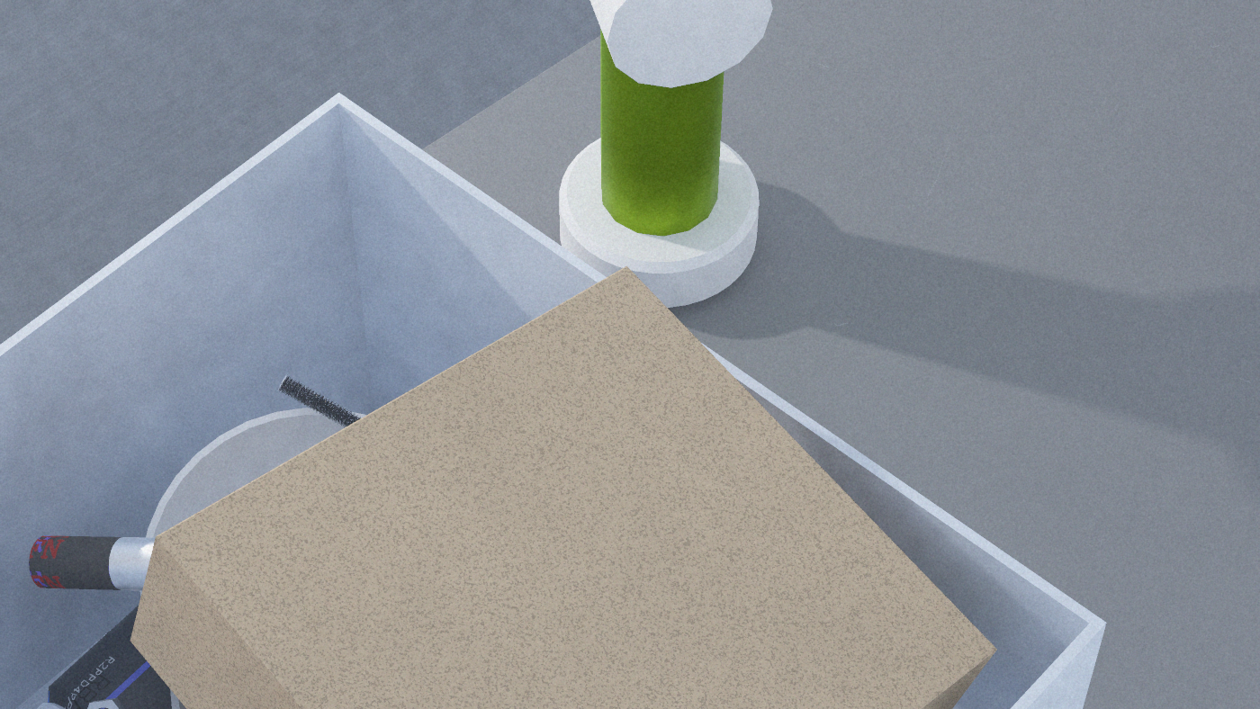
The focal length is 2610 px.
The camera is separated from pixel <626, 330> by 984 millimeters.
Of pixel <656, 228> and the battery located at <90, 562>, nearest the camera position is the battery located at <90, 562>.
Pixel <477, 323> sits 1146 millimeters from the camera.
